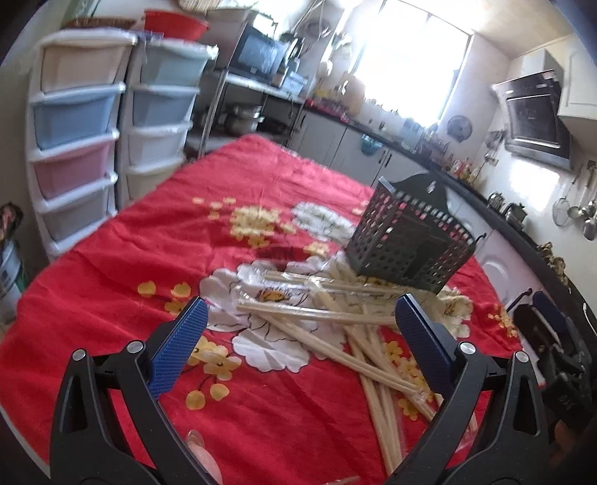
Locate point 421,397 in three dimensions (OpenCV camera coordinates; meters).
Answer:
(0.119, 0.153, 0.157)

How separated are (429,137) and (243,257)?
2.47 meters

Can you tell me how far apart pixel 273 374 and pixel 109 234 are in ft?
0.72

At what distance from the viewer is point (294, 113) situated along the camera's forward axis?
5.988ft

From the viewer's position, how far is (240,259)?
245 mm

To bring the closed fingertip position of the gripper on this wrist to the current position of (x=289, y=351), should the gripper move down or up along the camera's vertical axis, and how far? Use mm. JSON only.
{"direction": "down", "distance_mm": 60}

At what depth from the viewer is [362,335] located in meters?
0.22

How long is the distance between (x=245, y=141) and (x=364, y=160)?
1511 millimetres

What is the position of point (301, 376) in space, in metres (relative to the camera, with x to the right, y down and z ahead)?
(0.003, 0.108, 0.156)

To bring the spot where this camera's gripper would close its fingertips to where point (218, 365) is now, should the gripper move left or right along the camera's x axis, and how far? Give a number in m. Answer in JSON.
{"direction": "left", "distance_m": 0.058}

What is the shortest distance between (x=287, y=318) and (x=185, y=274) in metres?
0.10

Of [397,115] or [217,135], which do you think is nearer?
[217,135]

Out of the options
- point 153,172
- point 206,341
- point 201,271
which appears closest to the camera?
point 206,341

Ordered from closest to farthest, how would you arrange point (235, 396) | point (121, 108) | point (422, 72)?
point (235, 396)
point (121, 108)
point (422, 72)

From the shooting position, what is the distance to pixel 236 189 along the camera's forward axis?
363 millimetres

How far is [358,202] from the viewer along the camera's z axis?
51.9 cm

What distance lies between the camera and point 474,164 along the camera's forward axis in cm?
181.3

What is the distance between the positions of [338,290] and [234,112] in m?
1.28

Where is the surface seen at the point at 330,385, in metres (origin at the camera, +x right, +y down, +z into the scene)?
(0.027, 0.119, 0.158)

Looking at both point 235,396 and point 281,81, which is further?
point 281,81

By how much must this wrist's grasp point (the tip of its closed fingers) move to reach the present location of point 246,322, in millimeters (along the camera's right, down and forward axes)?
(-45, 38, 56)

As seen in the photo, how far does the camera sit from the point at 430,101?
1.90 m

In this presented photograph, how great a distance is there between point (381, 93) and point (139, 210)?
103.86 inches

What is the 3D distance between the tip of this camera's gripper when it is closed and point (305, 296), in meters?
0.11

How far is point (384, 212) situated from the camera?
0.870ft

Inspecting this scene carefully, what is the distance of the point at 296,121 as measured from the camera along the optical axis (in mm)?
1850

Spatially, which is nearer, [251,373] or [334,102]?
[251,373]
